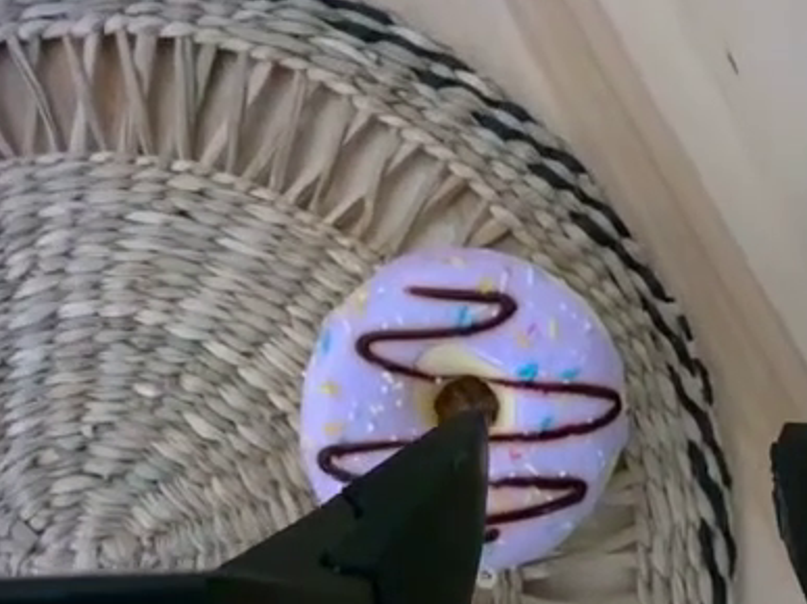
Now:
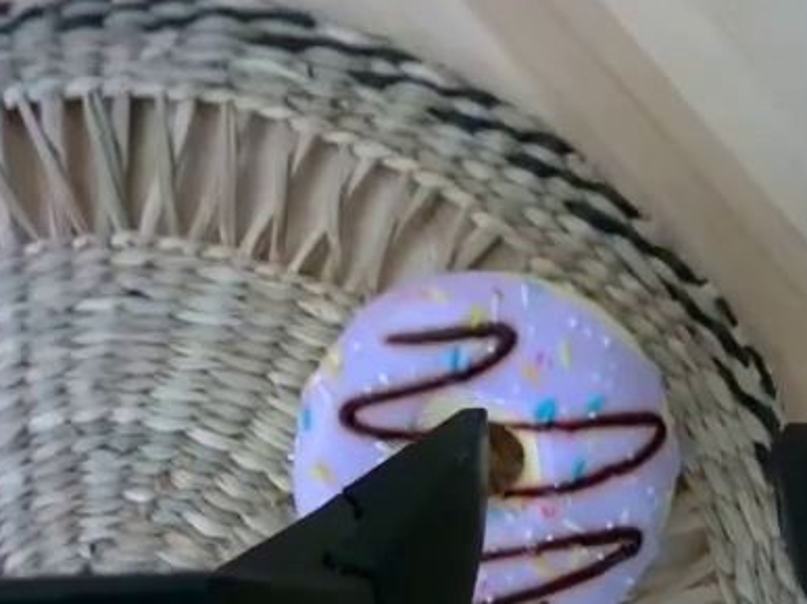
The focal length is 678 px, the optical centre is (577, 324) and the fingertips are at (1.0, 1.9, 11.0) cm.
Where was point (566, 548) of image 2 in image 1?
[523, 487]
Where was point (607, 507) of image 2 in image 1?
[563, 459]
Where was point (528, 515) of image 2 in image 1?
[496, 454]
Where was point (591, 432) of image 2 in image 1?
[562, 396]
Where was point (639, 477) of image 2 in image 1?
[592, 440]
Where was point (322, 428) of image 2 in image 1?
[338, 351]
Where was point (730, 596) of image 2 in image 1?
[645, 565]
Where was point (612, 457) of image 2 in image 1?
[575, 418]
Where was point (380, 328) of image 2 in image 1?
[404, 279]
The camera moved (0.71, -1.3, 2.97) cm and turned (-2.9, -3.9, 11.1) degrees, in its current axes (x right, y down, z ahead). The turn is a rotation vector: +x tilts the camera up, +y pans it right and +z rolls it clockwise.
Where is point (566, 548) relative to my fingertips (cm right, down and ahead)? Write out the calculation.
Match in image 1: (523, 487)
Lens distortion: small
Corrected for the turn = (523, 487) rotated by (2.9, 3.9, -11.1) degrees = (598, 454)
Shift in y = 454 - 548 = -94 px
Pixels from centre = 454 - 324 = 130 px
Depth = (focal length * move down - pixels from centre * move ahead) / shift = (678 * (-1.3) - 130 * 2.97) / (-94) = (-881.4 - 386.1) / (-94) = -1267.5 / (-94) = 13.5 cm
Right of the camera = (x - centre x) * depth / focal length = (566 - 577) * 13.5 / 678 = -0.2 cm
Down from the camera = (y - centre y) * depth / focal length = (548 - 324) * 13.5 / 678 = 4.5 cm
Offset = (right, down, depth) - fingertips = (-0.2, 4.5, 13.5) - (1.0, 1.9, 11.0) = (-1.2, 2.6, 2.5) cm
Between the fingers? no
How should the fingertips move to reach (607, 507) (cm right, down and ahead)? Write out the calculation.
Match in image 1: (563, 459)
Lens distortion: small
Corrected for the turn = (563, 459) rotated by (2.9, 3.9, -11.1) degrees = (632, 420)
Shift in y = 420 - 507 = -87 px
Pixels from centre = 420 - 324 = 96 px
Depth = (focal length * move down - pixels from centre * move ahead) / shift = (678 * (-1.3) - 96 * 2.97) / (-87) = (-881.4 - 285.12) / (-87) = -1166.52 / (-87) = 13.4 cm
Right of the camera = (x - centre x) * depth / focal length = (607 - 577) * 13.4 / 678 = 0.6 cm
Down from the camera = (y - centre y) * depth / focal length = (507 - 324) * 13.4 / 678 = 3.6 cm
Offset = (right, down, depth) - fingertips = (0.6, 3.6, 13.4) - (1.0, 1.9, 11.0) = (-0.4, 1.7, 2.4) cm
Between the fingers? no
